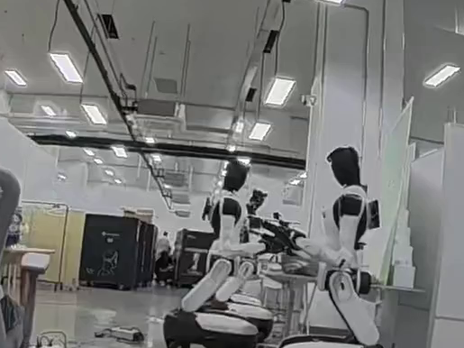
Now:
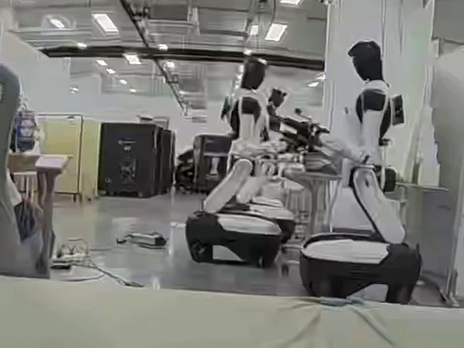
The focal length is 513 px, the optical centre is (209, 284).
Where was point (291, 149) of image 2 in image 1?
[270, 250]
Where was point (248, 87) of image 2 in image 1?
[229, 188]
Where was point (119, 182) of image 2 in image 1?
[100, 273]
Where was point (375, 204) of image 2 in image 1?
[350, 306]
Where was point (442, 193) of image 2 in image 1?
[416, 294]
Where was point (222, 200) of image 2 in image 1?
[201, 299]
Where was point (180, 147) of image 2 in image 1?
[162, 241]
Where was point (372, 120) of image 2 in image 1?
[348, 225]
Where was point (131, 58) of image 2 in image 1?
[118, 150]
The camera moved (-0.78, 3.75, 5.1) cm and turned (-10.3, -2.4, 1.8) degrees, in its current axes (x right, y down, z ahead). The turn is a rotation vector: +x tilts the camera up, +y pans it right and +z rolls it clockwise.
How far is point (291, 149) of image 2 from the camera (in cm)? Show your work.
Match in image 1: (270, 250)
Lens distortion: too large to triangulate
Depth by eye ≈ 337.8 cm
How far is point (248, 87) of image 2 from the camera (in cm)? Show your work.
Match in image 1: (229, 188)
Lens distortion: too large to triangulate
Depth by eye ≈ 359.9 cm
